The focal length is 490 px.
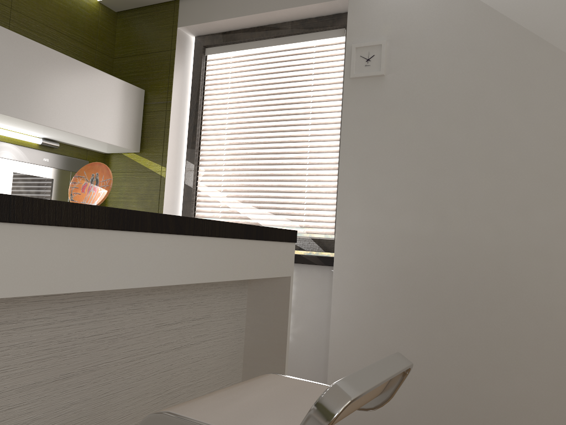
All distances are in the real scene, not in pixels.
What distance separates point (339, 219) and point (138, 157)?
5.13ft

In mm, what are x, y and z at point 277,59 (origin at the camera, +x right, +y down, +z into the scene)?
(-136, -3972, 12738)

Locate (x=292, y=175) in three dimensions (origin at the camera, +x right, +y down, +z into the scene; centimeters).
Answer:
(6, -23, 304)

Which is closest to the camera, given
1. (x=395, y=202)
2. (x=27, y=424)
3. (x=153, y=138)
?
(x=27, y=424)

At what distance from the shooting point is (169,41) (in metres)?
3.32

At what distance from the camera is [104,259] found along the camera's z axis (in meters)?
1.15

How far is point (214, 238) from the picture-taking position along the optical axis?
1.55 metres

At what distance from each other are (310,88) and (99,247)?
41.0 ft

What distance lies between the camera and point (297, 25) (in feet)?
10.1

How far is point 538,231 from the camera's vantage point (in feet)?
7.08

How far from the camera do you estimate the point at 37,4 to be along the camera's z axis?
9.78 feet

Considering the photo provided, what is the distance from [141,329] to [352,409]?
842 millimetres

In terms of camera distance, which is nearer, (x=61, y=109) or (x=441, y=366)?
(x=441, y=366)

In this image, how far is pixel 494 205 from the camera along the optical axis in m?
2.24

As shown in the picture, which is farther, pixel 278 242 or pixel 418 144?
pixel 418 144

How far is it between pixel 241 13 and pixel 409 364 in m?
2.64

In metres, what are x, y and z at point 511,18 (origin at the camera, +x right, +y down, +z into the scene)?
(1.06, -0.90, 2.28)

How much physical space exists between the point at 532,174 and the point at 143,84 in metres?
2.51

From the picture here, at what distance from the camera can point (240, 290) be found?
2099 millimetres

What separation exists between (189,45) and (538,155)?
2.37 metres

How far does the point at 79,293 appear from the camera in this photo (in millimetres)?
1338

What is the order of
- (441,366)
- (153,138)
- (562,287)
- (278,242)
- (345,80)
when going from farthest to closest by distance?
(153,138), (345,80), (441,366), (562,287), (278,242)

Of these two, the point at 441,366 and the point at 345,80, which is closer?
the point at 441,366
